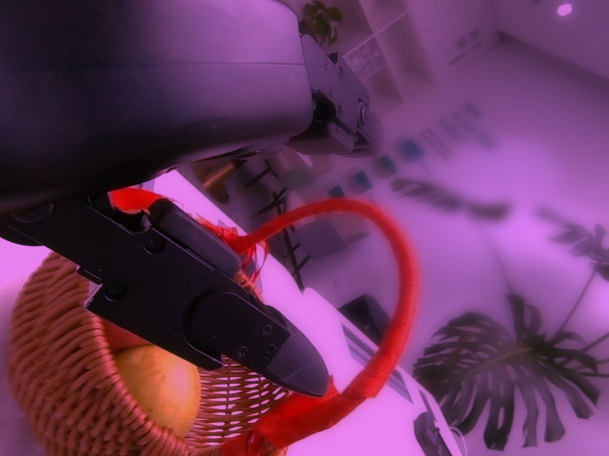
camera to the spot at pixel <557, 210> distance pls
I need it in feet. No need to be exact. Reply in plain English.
I'd say 9 feet.
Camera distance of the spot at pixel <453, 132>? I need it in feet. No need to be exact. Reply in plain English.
Maybe 11 feet.
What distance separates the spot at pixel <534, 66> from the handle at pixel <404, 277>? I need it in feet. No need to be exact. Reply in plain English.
Straight line: 13 feet.
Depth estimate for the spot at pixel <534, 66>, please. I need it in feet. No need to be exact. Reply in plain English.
The depth is 11 feet.
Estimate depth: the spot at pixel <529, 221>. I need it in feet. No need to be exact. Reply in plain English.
Its depth is about 9 feet.
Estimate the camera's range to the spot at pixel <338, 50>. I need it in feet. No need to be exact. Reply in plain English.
Roughly 12 feet from the viewpoint.
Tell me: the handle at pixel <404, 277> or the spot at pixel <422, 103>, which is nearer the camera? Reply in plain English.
The handle at pixel <404, 277>, it seems.
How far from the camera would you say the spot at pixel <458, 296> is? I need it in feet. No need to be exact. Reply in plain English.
It's roughly 9 feet from the lens.
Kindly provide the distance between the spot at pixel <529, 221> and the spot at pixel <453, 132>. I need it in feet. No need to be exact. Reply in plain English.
Around 4 feet, point to point.
